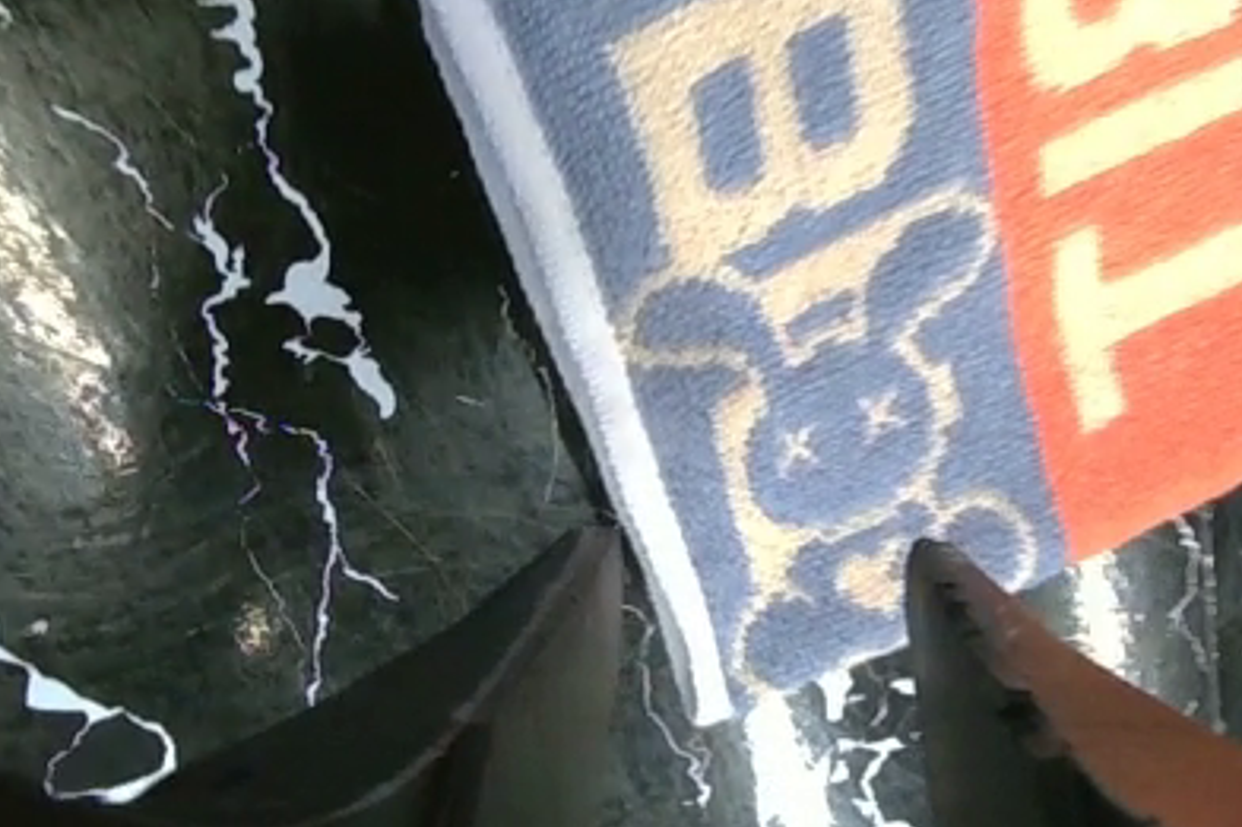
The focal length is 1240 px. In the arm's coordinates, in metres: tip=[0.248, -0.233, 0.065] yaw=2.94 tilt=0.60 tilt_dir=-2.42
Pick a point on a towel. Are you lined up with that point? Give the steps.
Towel: pixel (1031, 125)
Going straight down, the gripper lands at: (665, 451)
Error right in the image: about 0.056 m
Error up in the image: about 0.045 m
Image right, in the arm's axes = (cos(yaw), sin(yaw)) = (cos(2.94), sin(2.94)) = (-0.980, 0.200)
Image up, in the arm's axes = (-sin(yaw), cos(yaw)) = (-0.200, -0.980)
Move = error right * image right + error up * image up = 0.056 * (-0.980, 0.200) + 0.045 * (-0.200, -0.980) = (-0.064, -0.033) m
Goal = tip + move = (0.248, -0.233) + (-0.064, -0.033) = (0.184, -0.266) m
Distance to move = sqrt((-0.064)^2 + (-0.033)^2) = 0.072 m
Lined up (within 0.02 m)? 0.072 >= 0.02, so no
